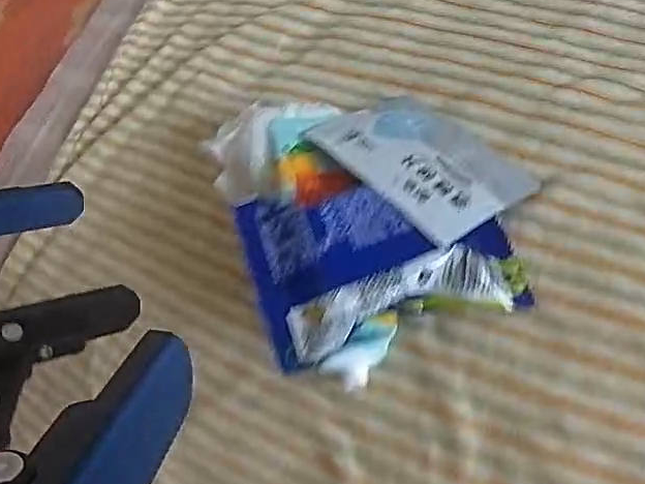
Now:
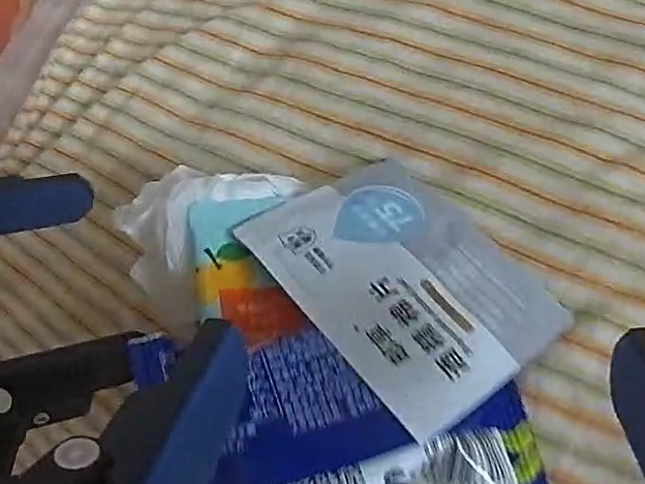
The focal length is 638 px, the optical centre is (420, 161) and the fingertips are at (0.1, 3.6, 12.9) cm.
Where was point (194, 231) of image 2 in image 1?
[274, 137]
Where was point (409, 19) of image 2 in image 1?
[413, 6]
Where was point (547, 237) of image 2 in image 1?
[518, 136]
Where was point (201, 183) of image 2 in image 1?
[275, 109]
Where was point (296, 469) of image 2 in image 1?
[358, 271]
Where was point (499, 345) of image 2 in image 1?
[491, 194]
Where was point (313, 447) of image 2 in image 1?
[368, 256]
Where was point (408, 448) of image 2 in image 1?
[433, 252]
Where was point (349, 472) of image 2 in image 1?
[395, 271]
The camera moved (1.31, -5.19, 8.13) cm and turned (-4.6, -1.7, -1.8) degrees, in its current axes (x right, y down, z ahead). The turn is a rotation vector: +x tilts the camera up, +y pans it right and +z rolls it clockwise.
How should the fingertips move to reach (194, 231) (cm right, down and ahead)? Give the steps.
Match in image 1: (274, 137)
Lens distortion: small
With the camera's turn undone = (274, 137) rotated by (4.6, 1.7, 1.8) degrees = (295, 81)
Parallax in y = 81 − 231 = -150 px
Pixels from centre = 81 − 161 = -80 px
Depth = (focal length × move down − pixels from centre × move ahead) / parallax = (638 × (-5.19) − (-80) × 8.13) / (-150) = (-3311.22 − (-650.4)) / (-150) = -2660.82 / (-150) = 17.7 cm
Right of the camera ≈ -6.6 cm
Down from the camera ≈ 2.0 cm
Offset = (right, down, depth) − fingertips = (-6.6, 2.0, 17.7) − (0.1, 3.6, 12.9) = (-6.7, -1.6, 4.8) cm
Would closing now pinch that exact spot? no
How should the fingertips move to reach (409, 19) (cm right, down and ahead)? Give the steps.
Match in image 1: (413, 6)
Lens distortion: small
With the camera's turn undone = (413, 6) rotated by (4.6, 1.7, 1.8) degrees = (438, -49)
Parallax in y = -49 − 19 = -68 px
Pixels from centre = -49 − 161 = -210 px
Depth = (focal length × move down − pixels from centre × move ahead) / parallax = (638 × (-5.19) − (-210) × 8.13) / (-68) = (-3311.22 − (-1707.3)) / (-68) = -1603.92 / (-68) = 23.6 cm
Right of the camera = (x − centre x) × depth / focal length = (409 − 420) × 23.6 / 638 = -0.4 cm
Down from the camera = (y − centre y) × depth / focal length = (19 − 161) × 23.6 / 638 = -5.3 cm
Offset = (right, down, depth) − fingertips = (-0.4, -5.3, 23.6) − (0.1, 3.6, 12.9) = (-0.5, -8.9, 10.7) cm
Would closing now pinch that exact spot? no
